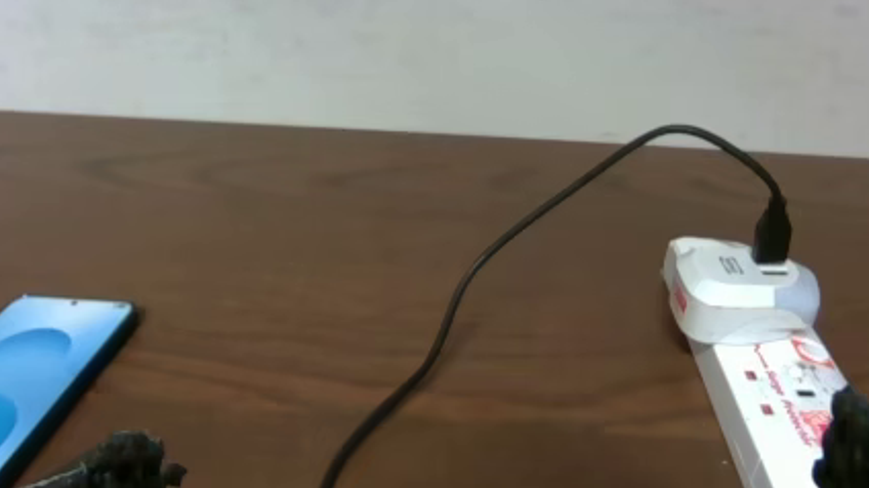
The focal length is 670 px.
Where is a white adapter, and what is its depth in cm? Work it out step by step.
Location: (745, 306)
Endpoints: (716, 416), (836, 367)
Size in pixels = √((836 - 716)² + (416 - 367)²) = 130 px
Actual size ≈ 6.2 cm
Depth = focal length · actual size / size in pixels = 670 · 6.2 / 130 = 32.0 cm
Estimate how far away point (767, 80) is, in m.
0.572
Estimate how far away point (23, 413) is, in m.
0.297
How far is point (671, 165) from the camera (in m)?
0.572
